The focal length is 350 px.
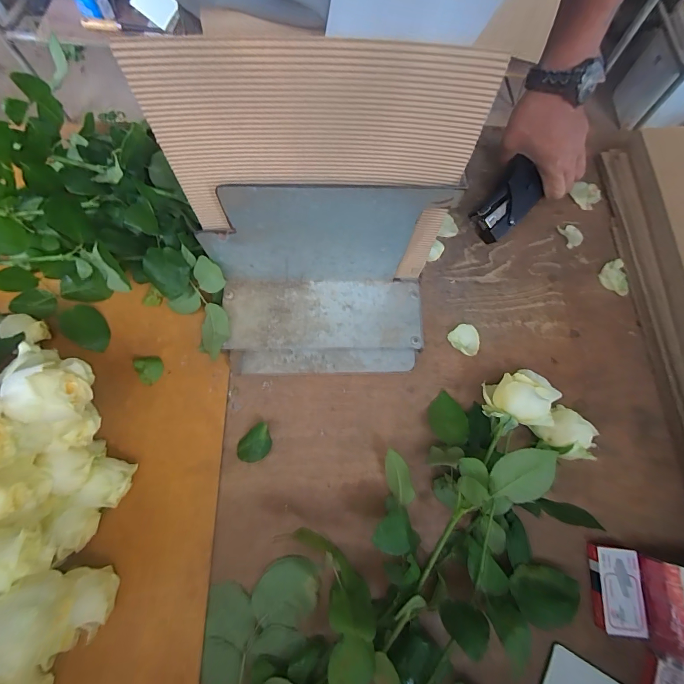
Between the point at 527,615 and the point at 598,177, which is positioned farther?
the point at 598,177

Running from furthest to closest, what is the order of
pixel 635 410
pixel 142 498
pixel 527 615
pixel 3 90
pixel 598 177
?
1. pixel 3 90
2. pixel 598 177
3. pixel 635 410
4. pixel 142 498
5. pixel 527 615

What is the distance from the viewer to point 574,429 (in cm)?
34.8

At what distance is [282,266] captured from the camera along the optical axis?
365mm

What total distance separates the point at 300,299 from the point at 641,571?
16.94 inches

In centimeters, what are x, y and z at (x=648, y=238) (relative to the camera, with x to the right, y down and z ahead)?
(37.3, -12.5, 42.8)

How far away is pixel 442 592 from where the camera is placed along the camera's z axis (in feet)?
1.029

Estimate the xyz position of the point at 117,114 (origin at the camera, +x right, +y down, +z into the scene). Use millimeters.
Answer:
(-885, -894, 1386)

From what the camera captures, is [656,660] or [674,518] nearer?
[656,660]

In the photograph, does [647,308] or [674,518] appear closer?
[674,518]

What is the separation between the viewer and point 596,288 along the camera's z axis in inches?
17.23

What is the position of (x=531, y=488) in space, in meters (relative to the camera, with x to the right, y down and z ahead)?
(0.166, 0.128, 0.308)

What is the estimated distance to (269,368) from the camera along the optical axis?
0.375 m

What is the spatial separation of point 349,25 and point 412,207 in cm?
15.4

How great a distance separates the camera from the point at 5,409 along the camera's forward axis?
0.810 ft

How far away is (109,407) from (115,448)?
4.3 cm

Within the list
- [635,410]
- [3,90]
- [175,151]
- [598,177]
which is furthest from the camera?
[3,90]

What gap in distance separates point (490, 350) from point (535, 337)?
59mm

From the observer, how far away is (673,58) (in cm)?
122.6

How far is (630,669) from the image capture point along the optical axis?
1.062 feet

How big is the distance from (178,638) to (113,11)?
1598mm

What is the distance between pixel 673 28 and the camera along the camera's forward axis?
4.062 ft

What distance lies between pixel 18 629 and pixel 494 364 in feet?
1.456
